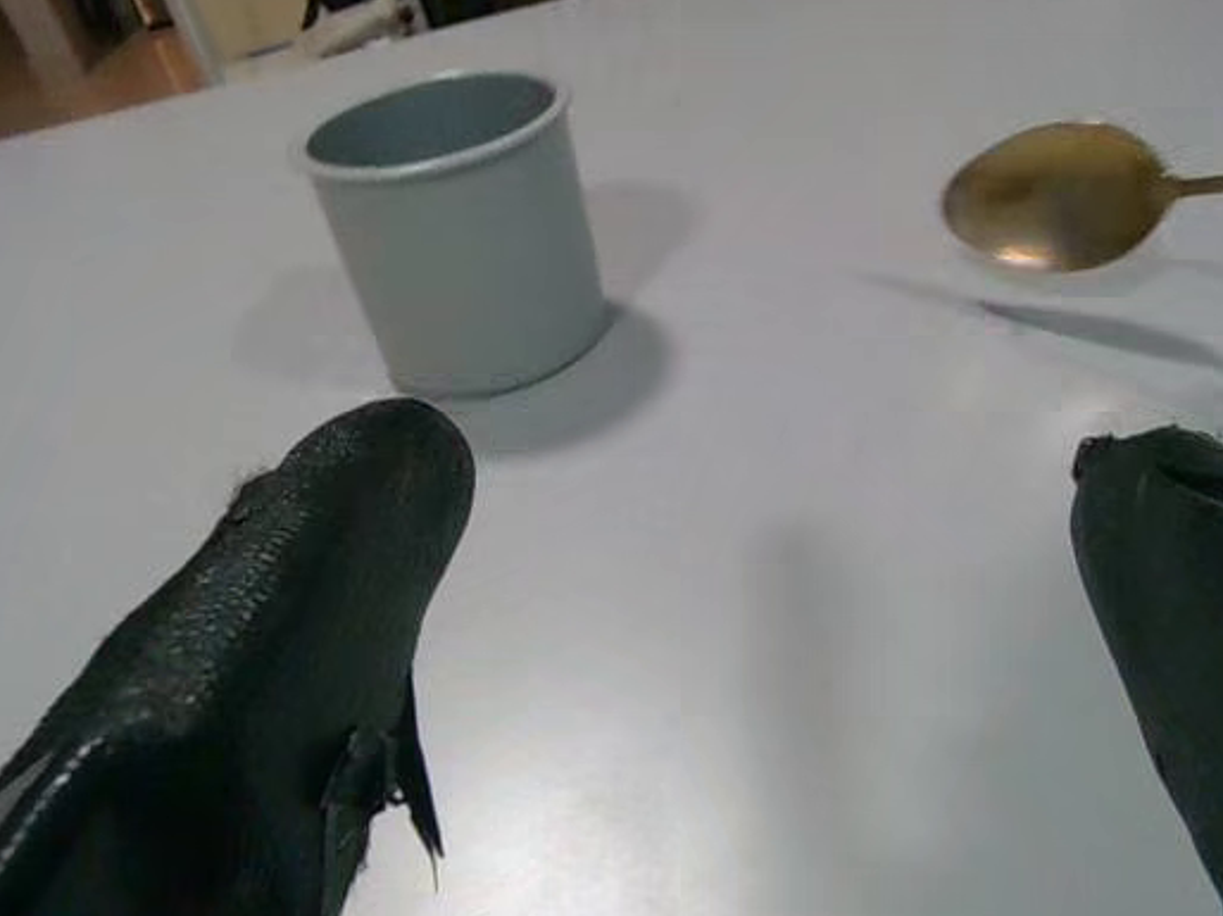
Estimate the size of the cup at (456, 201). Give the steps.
Actual span ≈ 10.4 cm
Endpoints: (417, 83), (518, 386)
Span in pixels = √((518 - 417)² + (386 - 83)²) = 319 px
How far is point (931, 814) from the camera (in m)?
0.179
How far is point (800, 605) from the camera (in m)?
0.225
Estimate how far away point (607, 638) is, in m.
0.225
